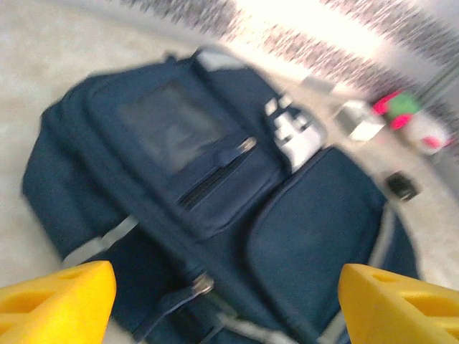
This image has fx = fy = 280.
Counting only the direction the gripper points, the bag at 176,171 is ahead of the jaw tips by 14.6 cm.
Right now, the metal zipper slider at 249,142 is 20.4 cm from the gripper tips.
Horizontally, the bag is offset from the gripper to the left.
